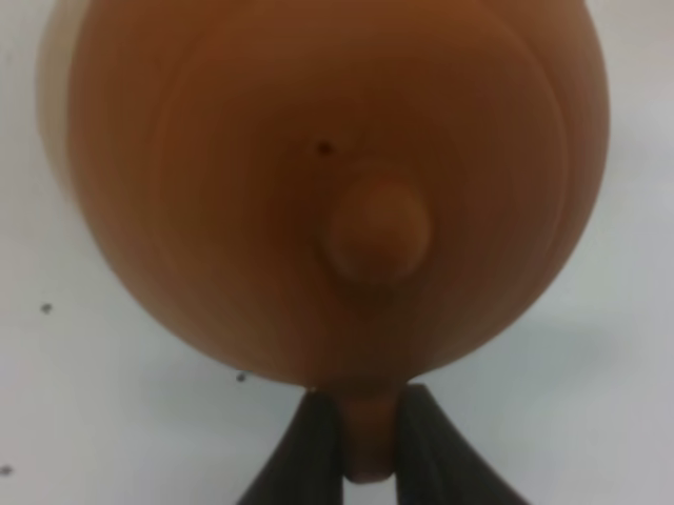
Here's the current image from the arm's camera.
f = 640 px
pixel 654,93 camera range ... 23.9cm
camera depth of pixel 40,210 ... 20.4cm
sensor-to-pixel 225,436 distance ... 24.7cm
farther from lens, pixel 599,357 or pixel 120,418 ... Pixel 599,357
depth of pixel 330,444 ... 9.4cm
